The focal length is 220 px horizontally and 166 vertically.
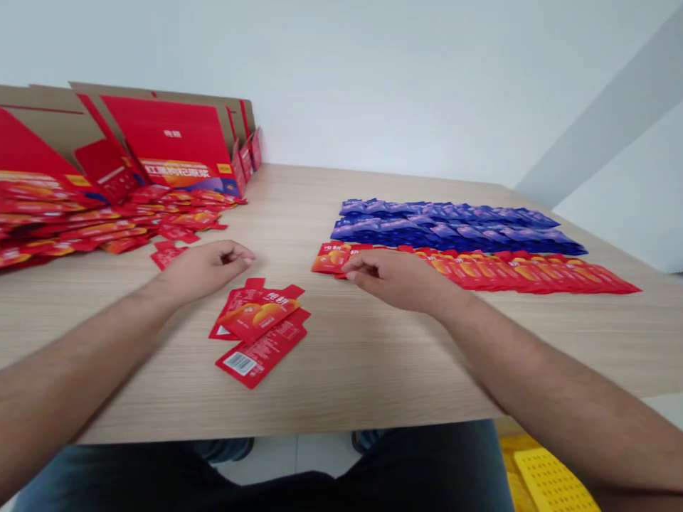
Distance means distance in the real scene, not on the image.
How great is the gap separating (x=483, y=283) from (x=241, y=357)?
0.437 metres

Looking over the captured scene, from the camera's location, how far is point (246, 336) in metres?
0.285

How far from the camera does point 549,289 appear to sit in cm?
44.1

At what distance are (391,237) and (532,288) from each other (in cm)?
29.5

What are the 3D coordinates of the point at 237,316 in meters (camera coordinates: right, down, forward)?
(-0.146, 0.112, 0.305)

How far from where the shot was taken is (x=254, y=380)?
252 millimetres

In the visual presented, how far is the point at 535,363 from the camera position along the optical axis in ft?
0.674

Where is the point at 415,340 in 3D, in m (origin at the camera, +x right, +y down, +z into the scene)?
(0.106, 0.162, 0.323)

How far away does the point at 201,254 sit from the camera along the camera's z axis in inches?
10.73

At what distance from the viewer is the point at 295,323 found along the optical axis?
327 mm

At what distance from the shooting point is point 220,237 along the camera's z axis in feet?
1.603

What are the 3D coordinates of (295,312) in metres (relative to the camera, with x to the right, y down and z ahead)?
(-0.073, 0.118, 0.345)

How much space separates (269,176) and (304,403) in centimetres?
91.6

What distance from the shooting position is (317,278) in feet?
1.348

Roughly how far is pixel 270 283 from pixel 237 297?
6.2cm

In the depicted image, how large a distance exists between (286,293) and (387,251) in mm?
205

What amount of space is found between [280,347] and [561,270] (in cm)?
59.2

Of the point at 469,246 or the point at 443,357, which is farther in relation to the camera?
the point at 469,246

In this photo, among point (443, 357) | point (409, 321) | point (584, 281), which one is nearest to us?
point (443, 357)

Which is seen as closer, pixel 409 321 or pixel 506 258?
pixel 409 321

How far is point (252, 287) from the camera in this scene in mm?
373

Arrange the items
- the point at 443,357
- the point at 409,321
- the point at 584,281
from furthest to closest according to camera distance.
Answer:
the point at 584,281
the point at 409,321
the point at 443,357
